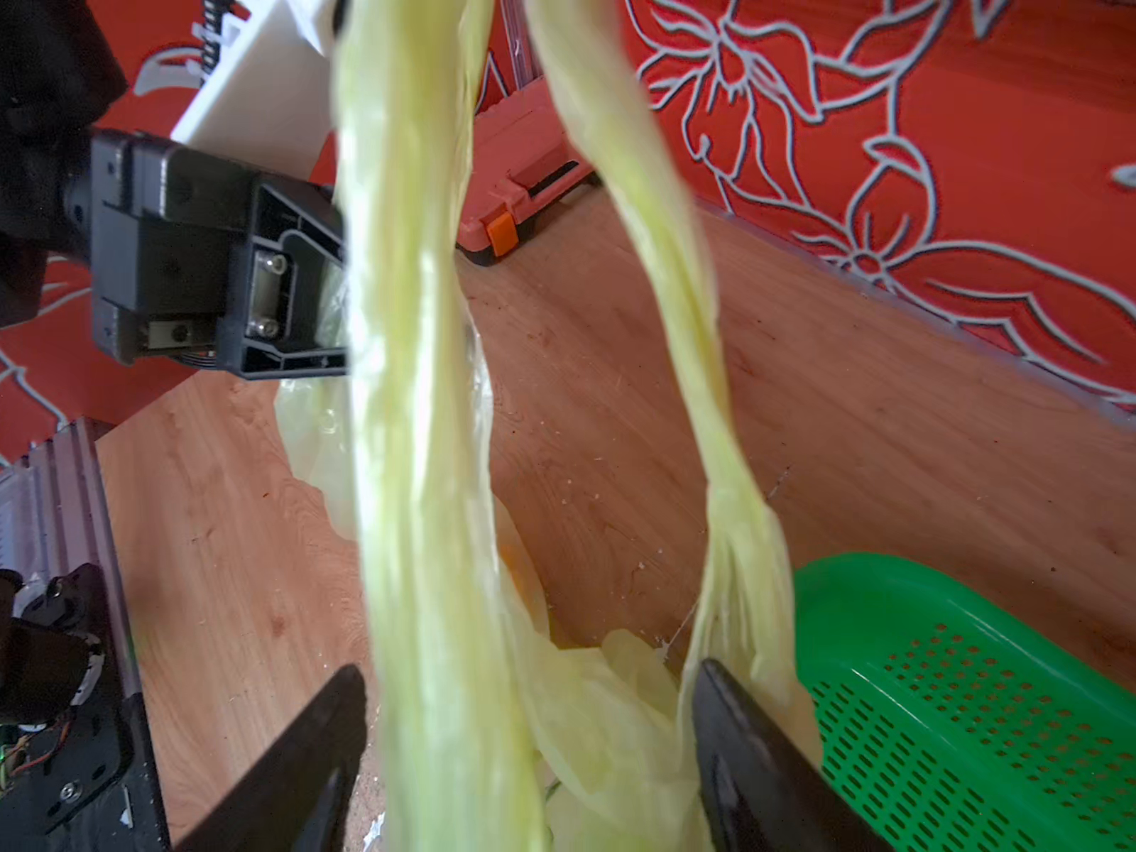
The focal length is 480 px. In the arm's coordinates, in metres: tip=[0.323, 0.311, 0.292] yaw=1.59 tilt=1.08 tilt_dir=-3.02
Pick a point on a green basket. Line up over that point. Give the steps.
Green basket: pixel (987, 750)
Spot straight below the gripper: (608, 748)
Gap right in the image ≈ 0.214 m
Gap up in the image ≈ -0.001 m
Image right, in the arm's axes = (cos(yaw), sin(yaw)) = (cos(1.59), sin(1.59)) = (-0.019, 1.000)
Image up, in the arm's axes = (-sin(yaw), cos(yaw)) = (-1.000, -0.019)
Move = gap right × image right + gap up × image up = 0.214 × (-0.019, 1.000) + (-0.001) × (-1.000, -0.019) = (-0.003, 0.214) m
New position = tip + move = (0.323, 0.311) + (-0.003, 0.214) = (0.320, 0.525) m
Distance to move = √((-0.003)² + 0.214²) = 0.214 m
Lined up before the move (within 0.02 m)? 0.214 ≥ 0.02, so no
